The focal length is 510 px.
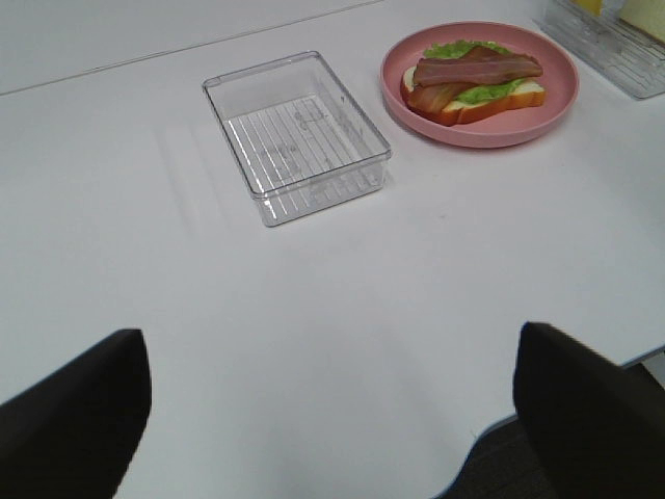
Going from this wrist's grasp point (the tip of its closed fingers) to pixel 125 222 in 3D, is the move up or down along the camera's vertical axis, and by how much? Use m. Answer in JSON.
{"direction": "up", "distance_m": 0.035}

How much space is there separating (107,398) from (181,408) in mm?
290

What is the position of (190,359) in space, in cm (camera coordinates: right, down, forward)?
(-10.6, 10.0, 39.0)

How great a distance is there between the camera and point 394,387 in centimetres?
36.8

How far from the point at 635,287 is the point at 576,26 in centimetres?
35.5

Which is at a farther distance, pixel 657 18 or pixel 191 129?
pixel 657 18

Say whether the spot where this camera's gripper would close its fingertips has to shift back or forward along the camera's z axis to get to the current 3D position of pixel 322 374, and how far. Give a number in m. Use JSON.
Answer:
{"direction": "forward", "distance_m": 0.256}

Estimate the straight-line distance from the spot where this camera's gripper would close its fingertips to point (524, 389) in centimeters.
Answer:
4.4

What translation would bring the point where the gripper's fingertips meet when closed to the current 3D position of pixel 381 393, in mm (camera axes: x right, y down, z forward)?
(37, 87, 245)

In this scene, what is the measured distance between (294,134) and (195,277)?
20.0 cm

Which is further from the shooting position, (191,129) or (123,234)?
(191,129)

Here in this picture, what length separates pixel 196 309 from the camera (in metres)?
0.42

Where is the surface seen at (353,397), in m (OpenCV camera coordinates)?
(0.016, 0.121, 0.365)

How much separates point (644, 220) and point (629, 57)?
23.6 cm

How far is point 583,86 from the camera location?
58.6 cm

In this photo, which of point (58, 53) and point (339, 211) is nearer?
point (339, 211)

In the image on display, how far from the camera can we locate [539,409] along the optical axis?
110mm

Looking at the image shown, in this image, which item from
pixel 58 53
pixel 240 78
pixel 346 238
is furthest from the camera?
pixel 58 53

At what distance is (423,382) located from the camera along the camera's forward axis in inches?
14.57

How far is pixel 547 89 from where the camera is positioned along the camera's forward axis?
1.871 ft

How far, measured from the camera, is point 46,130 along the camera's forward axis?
57.9 cm

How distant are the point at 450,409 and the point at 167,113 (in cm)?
43.9

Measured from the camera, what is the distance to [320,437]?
0.35 metres

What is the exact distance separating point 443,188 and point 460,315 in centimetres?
14.0

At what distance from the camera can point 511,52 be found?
580 millimetres

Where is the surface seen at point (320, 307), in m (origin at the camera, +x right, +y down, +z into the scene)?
(-0.008, 0.065, 0.414)

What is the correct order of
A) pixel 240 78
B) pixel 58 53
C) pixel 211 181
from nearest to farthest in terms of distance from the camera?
1. pixel 211 181
2. pixel 240 78
3. pixel 58 53
